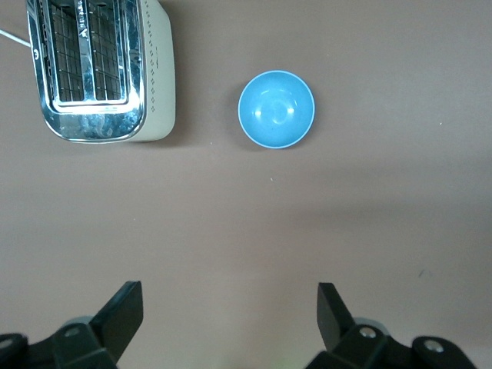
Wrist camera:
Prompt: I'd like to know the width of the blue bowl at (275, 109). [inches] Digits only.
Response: 5.4

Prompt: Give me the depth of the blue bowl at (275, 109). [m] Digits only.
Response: 0.565

